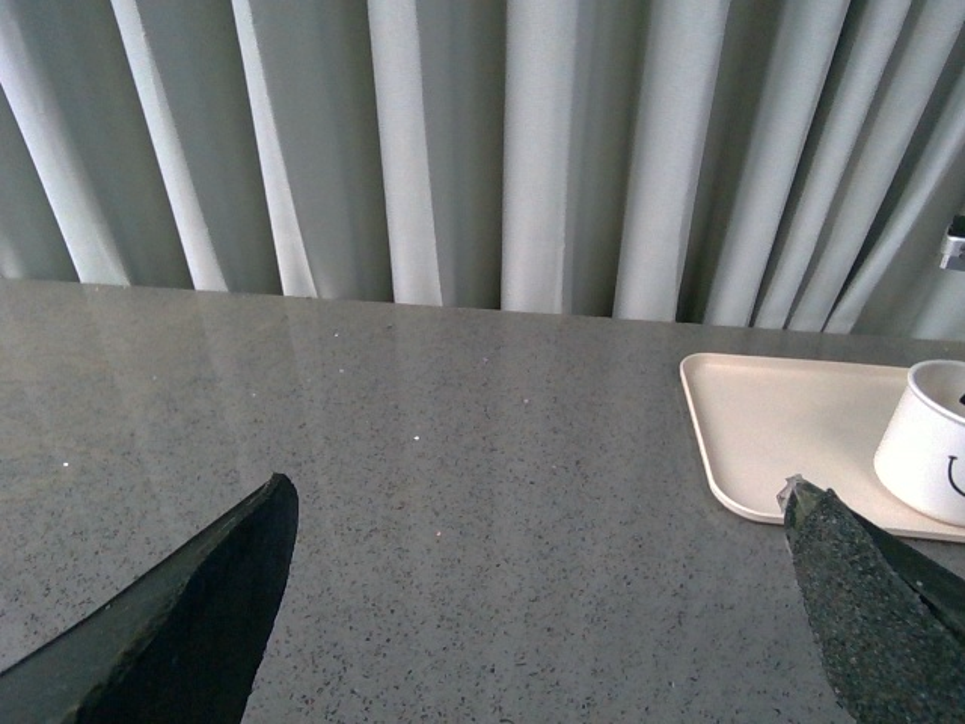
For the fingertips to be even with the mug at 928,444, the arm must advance 24 centimeters.
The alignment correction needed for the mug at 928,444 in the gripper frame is 29 centimeters to the right and 17 centimeters down.
